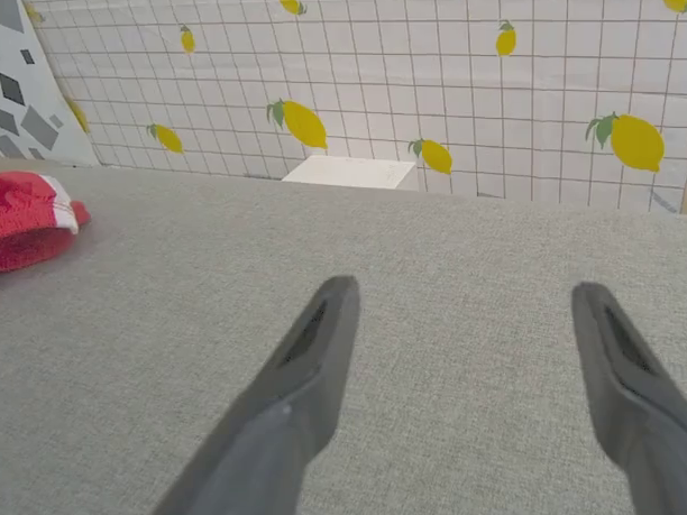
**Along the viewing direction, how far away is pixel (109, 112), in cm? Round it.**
128 centimeters

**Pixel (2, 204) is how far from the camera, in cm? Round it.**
41 centimeters

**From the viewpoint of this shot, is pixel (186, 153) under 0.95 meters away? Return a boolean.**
false

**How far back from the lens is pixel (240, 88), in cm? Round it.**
108 centimeters

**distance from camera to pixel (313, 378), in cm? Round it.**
9 centimeters

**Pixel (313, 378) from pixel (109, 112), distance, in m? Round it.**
1.32 meters

